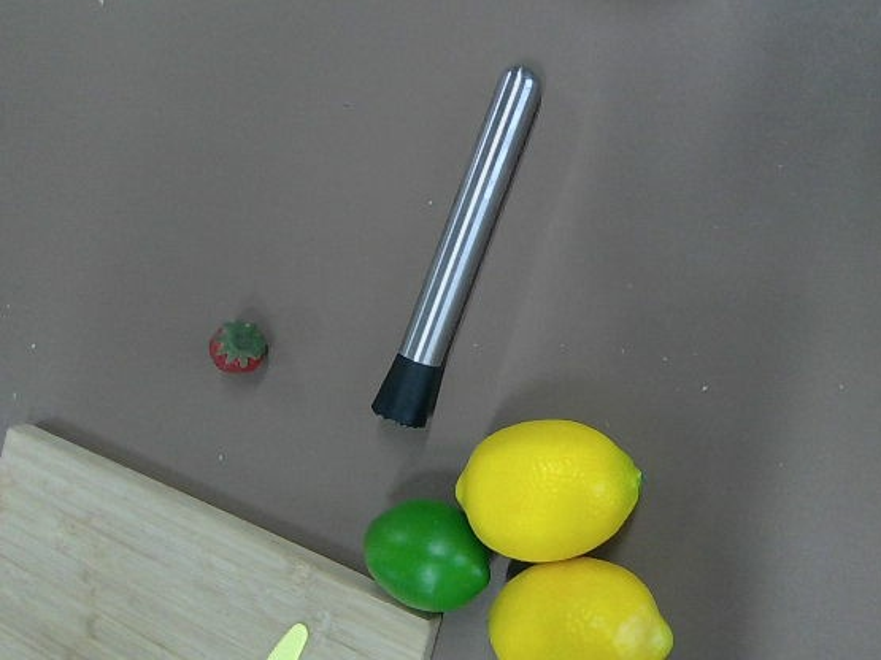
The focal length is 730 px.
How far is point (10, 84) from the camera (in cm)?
54.3
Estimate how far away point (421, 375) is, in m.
0.402
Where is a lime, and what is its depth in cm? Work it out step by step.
Position in the image: (426, 554)
Opposite edges: (391, 509), (461, 605)
Apparent size = sqrt((461 - 391)**2 + (605 - 509)**2) = 119 px
True size ~ 6.0 cm
Depth = focal length * true size / apparent size = 730 * 6.0 / 119 = 36.8 cm
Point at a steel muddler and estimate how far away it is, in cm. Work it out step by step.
Position in the image: (461, 248)
Opposite edges: (397, 422), (533, 73)
Apparent size = sqrt((533 - 397)**2 + (422 - 73)**2) = 375 px
True size ~ 20.4 cm
Depth = focal length * true size / apparent size = 730 * 20.4 / 375 = 39.7 cm
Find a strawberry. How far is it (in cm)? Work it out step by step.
Position in the image: (237, 348)
Opposite edges: (238, 321), (238, 373)
Apparent size = 373 - 321 = 52 px
True size ~ 3.1 cm
Depth = focal length * true size / apparent size = 730 * 3.1 / 52 = 43.5 cm
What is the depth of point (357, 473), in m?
0.431
